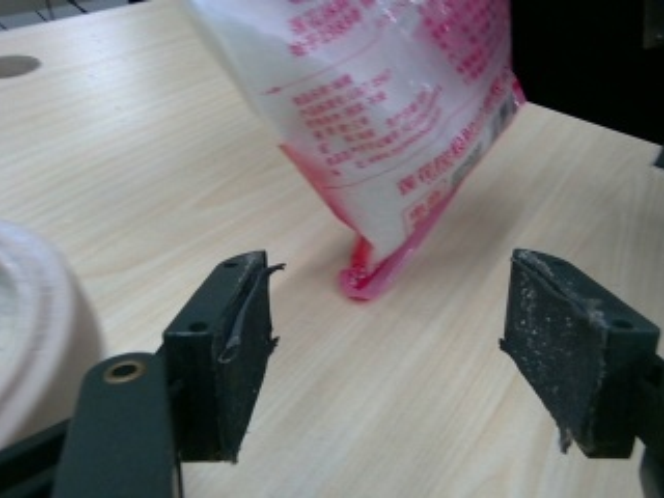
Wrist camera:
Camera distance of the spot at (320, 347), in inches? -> 7.6 in
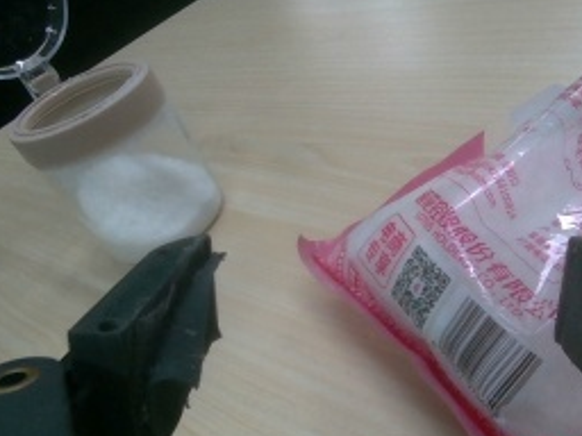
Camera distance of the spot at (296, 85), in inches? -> 16.4 in
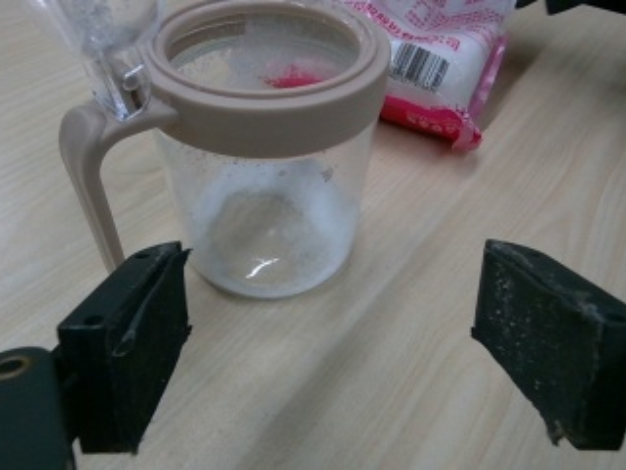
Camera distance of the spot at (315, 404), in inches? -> 5.9 in
